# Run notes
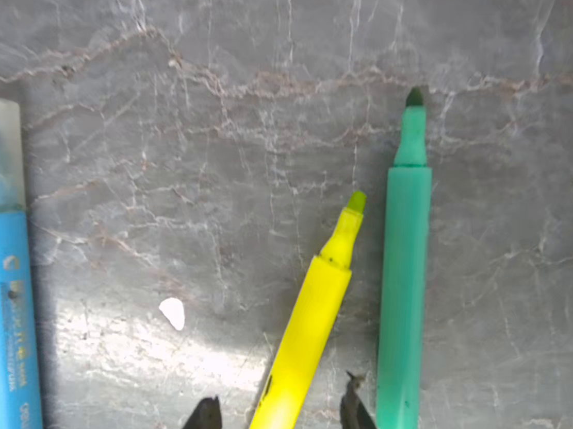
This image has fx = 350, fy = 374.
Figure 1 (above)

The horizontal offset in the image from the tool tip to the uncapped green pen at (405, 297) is 1.8 inches to the right.
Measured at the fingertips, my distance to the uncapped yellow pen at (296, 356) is 1.2 inches.
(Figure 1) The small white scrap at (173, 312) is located 2.3 inches from the end effector's fingertips.
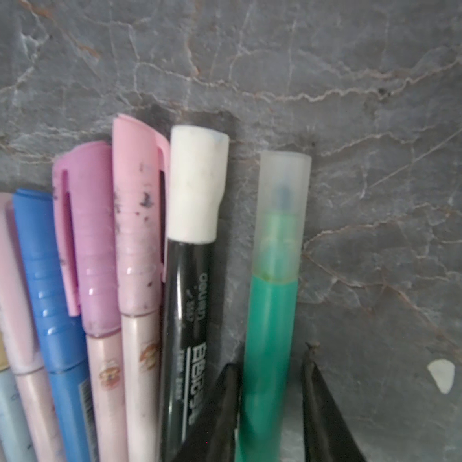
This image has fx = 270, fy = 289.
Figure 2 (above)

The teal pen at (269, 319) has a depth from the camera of 3.2 inches.
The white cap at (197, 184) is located 2.6 inches from the end effector's fingertips.
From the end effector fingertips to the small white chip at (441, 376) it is 2.4 inches.
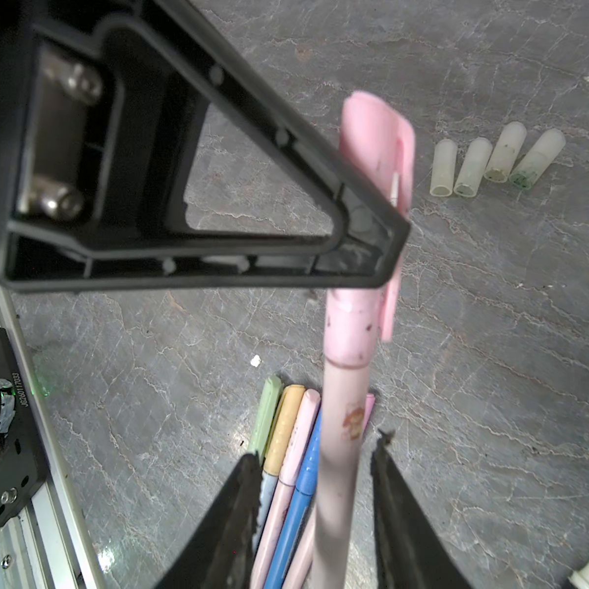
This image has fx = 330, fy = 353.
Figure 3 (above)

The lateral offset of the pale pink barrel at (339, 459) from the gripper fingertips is 0.3 inches to the right.
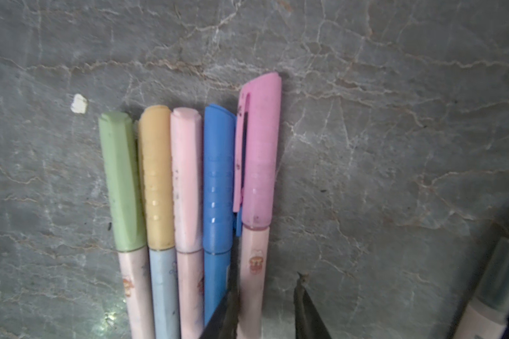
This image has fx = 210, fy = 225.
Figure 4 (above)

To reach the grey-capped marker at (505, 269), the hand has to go right.
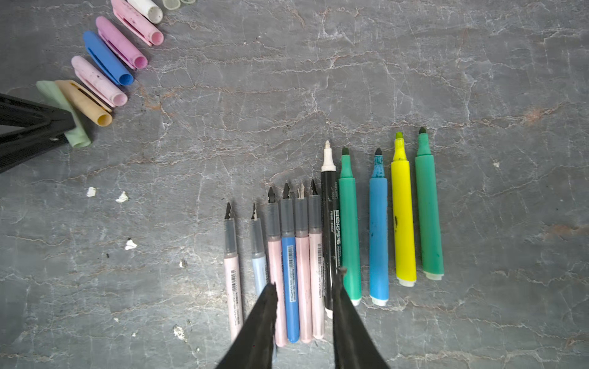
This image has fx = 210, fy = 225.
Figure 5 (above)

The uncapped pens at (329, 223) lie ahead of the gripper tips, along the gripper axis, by 3.0 inches.
